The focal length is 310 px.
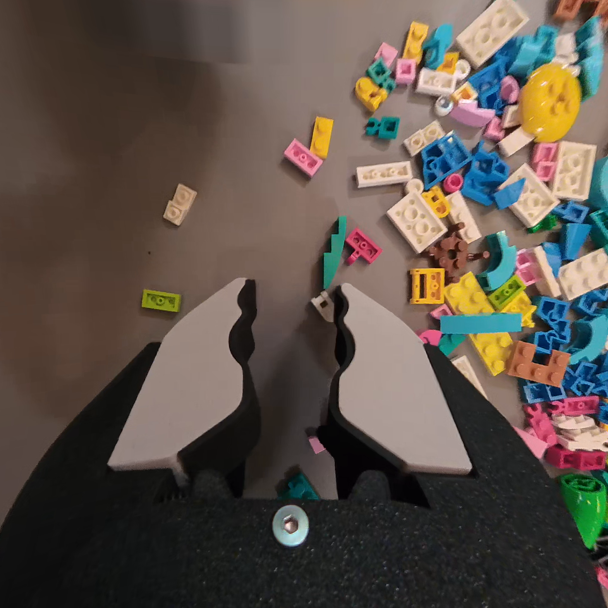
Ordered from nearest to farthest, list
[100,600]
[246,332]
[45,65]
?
[100,600] → [246,332] → [45,65]

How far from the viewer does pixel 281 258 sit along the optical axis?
145 mm

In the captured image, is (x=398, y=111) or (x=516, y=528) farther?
(x=398, y=111)

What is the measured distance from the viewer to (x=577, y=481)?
149 mm

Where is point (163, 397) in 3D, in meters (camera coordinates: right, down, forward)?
(-0.034, 0.023, 0.074)

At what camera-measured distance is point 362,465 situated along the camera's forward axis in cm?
7.0

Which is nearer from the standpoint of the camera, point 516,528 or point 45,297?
point 516,528

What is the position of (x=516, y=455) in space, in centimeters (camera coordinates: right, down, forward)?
(4.3, 3.1, 6.5)

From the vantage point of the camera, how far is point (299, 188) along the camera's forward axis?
145 millimetres

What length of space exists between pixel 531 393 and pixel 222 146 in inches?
7.29

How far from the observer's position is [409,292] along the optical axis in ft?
0.488

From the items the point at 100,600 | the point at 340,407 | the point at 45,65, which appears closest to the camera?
the point at 100,600

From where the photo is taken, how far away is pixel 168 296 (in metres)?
0.138

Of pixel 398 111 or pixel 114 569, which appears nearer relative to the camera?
pixel 114 569

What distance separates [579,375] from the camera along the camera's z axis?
0.502 feet

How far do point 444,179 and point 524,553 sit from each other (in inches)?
5.48

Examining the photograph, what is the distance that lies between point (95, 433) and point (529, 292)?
7.05 inches

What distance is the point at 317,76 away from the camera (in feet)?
0.472

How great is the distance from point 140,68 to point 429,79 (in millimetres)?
129

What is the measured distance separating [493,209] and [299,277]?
0.097 metres

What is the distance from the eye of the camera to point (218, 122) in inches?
5.58

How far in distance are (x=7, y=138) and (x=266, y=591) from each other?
0.195 meters

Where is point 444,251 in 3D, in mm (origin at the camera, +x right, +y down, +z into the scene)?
(64, -24, 146)
